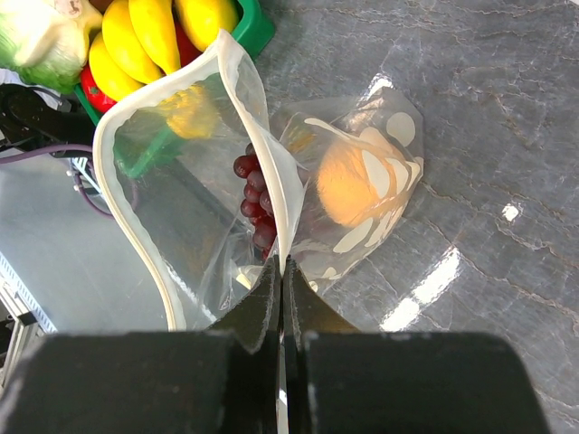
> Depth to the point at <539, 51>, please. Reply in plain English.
Along the camera's viewing axis, the point at <539, 51> is 26.3 centimeters out.
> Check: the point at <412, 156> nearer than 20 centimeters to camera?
No.
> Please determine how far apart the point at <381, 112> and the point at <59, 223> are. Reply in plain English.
The straight-line distance between the point at <381, 112> and the point at <59, 223> is 58.8 centimeters.
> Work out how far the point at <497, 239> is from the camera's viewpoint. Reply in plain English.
The camera is separated from the point at <497, 239> by 29.8 centimeters.
